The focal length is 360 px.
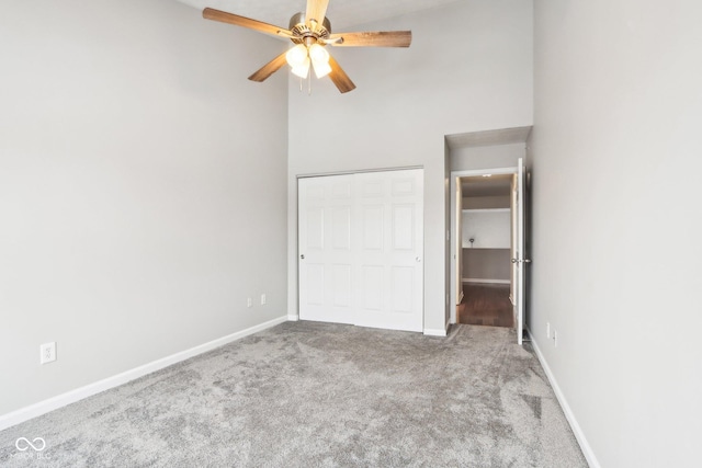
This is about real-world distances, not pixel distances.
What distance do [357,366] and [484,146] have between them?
2.97 m

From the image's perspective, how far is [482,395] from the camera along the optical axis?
2.51m

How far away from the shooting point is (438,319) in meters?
3.97

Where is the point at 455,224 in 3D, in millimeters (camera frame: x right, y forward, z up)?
(1388, 4734, 131)

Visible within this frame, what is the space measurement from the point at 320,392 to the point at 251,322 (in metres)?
1.75

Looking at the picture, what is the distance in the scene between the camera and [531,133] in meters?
3.78

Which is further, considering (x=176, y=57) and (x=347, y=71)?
(x=347, y=71)

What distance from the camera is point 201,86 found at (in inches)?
134

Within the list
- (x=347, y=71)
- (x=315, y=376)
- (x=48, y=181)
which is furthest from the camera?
(x=347, y=71)

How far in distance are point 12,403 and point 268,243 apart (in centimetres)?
255

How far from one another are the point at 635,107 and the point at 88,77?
10.6ft

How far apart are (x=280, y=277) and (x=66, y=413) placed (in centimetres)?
248

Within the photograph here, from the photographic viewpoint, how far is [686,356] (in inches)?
37.4

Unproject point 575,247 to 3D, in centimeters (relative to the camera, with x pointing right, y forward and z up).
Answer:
(130, 207, -8)

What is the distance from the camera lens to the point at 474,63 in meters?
3.80

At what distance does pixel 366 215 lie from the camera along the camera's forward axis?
171 inches

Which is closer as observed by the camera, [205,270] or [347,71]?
[205,270]

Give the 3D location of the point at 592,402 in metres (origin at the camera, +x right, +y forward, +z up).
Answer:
(1.16, 1.71, -0.81)

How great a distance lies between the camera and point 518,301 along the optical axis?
3871 millimetres

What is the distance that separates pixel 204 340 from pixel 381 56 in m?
3.66

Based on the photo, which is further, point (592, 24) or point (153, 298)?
point (153, 298)

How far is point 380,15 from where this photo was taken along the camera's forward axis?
4.08 metres

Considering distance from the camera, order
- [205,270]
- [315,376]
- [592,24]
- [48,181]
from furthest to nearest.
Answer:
[205,270], [315,376], [48,181], [592,24]
